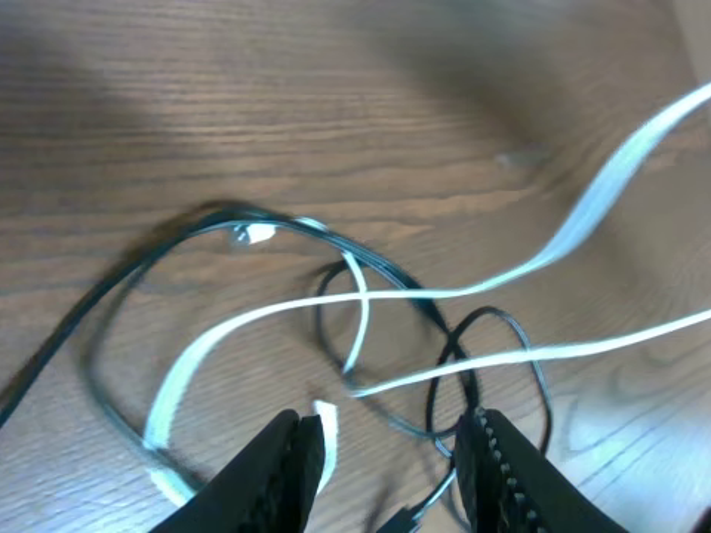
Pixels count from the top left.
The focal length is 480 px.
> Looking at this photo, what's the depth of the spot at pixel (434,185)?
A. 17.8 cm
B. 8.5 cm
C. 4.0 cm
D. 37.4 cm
D. 37.4 cm
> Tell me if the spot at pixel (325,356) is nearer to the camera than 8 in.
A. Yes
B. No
B. No
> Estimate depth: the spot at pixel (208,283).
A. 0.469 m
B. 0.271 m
B. 0.271 m
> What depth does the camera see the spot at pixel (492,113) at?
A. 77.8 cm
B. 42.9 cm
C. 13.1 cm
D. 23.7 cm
B. 42.9 cm
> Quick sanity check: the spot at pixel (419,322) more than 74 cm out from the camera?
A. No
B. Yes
A. No
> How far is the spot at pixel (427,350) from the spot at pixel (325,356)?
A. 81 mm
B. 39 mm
A. 81 mm
